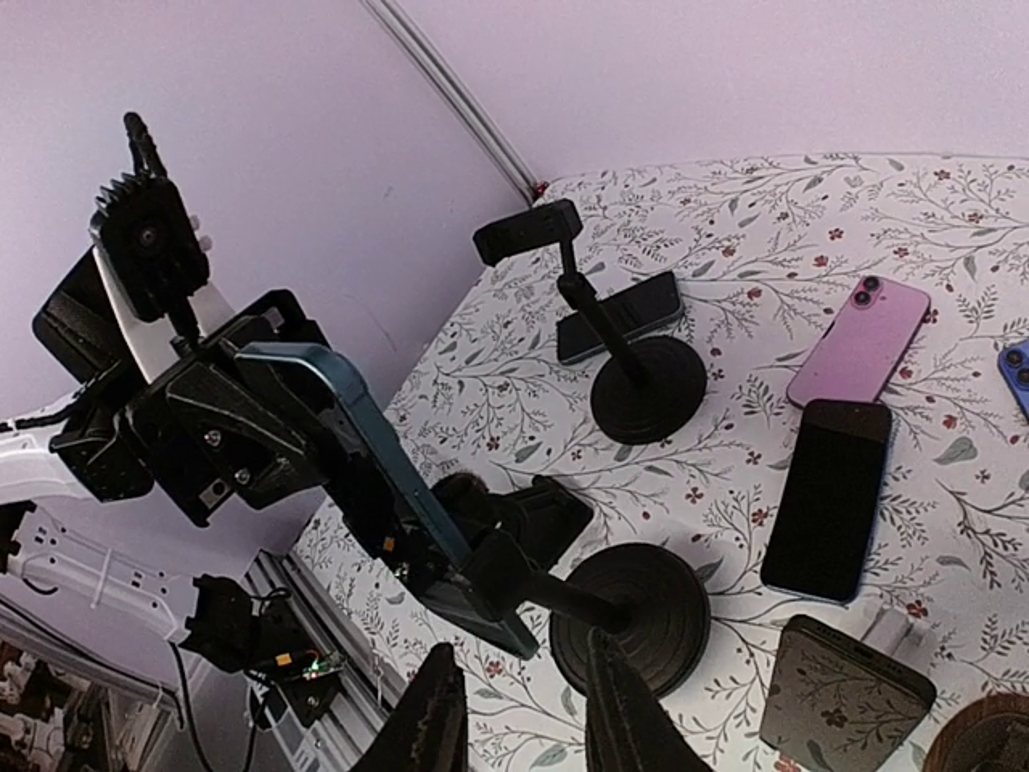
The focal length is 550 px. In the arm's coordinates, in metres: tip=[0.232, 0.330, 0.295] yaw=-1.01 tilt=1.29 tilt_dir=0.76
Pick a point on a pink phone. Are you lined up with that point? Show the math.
Pink phone: pixel (856, 357)
Going straight down, the gripper lands at: (769, 735)
Offset right in the picture ≈ 0.138 m
Offset up in the picture ≈ 0.248 m
Picture right, in the arm's axes = (cos(yaw), sin(yaw)) = (cos(-1.01), sin(-1.01)) = (0.532, -0.847)
Picture up, in the arm's axes = (-sin(yaw), cos(yaw)) = (0.847, 0.532)
Move = offset right × picture right + offset up × picture up = 0.138 × (0.532, -0.847) + 0.248 × (0.847, 0.532) = (0.283, 0.015) m
Goal = tip + move = (0.232, 0.330) + (0.283, 0.015) = (0.515, 0.345) m
Distance to move = √(0.283² + 0.015²) = 0.283 m
Lined up (within 0.02 m)? 0.283 ≥ 0.02, so no
